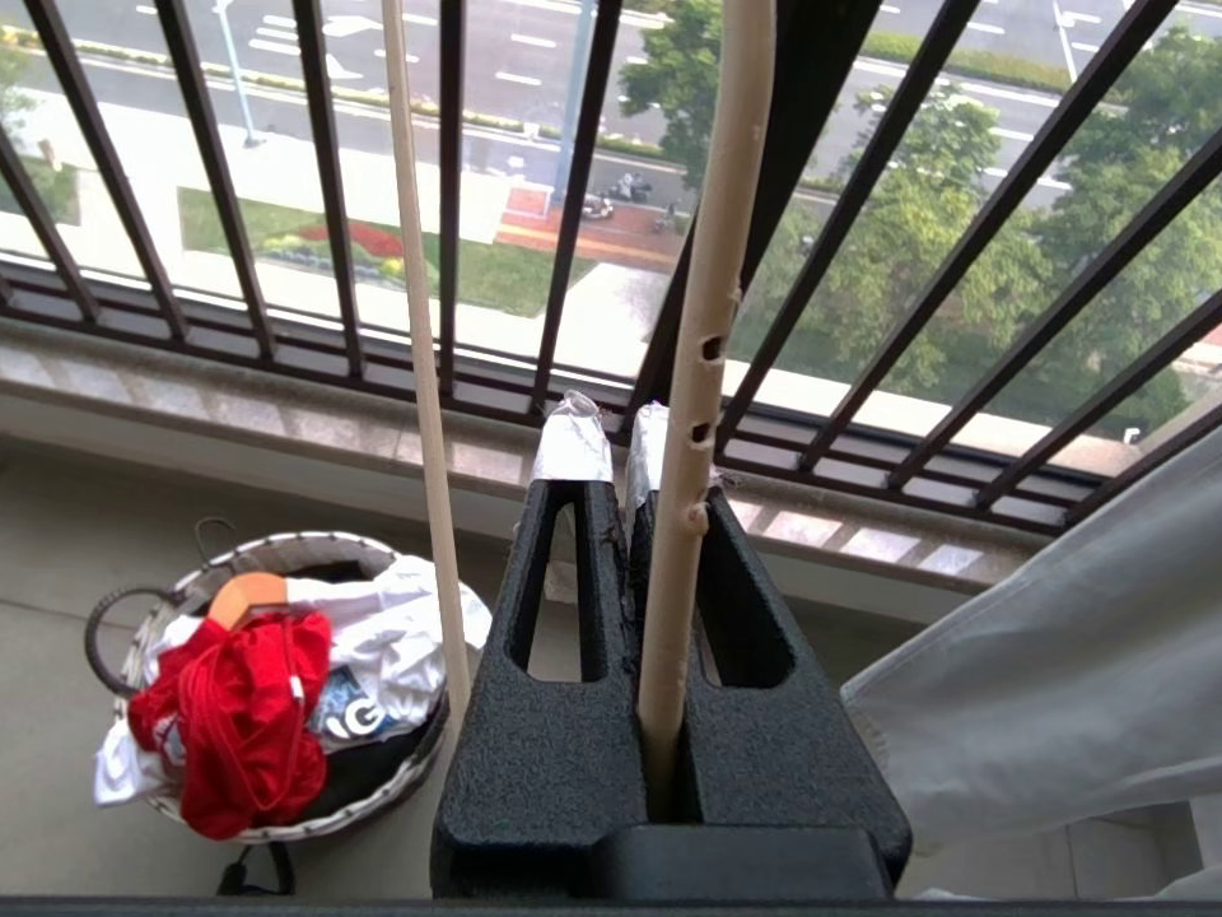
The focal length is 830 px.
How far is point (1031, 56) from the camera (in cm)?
63.1
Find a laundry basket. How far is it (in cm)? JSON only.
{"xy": [303, 552], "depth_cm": 101.3}
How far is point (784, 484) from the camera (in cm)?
115.9
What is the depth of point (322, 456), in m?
1.156
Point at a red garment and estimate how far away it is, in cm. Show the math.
Pixel: (257, 766)
Edge pixels: (229, 632), (229, 837)
Size in the image = 837 - 632 = 205 px
Real size ≈ 20.3 cm
Depth = focal length × real size / size in the image = 830 × 20.3 / 205 = 82.2 cm
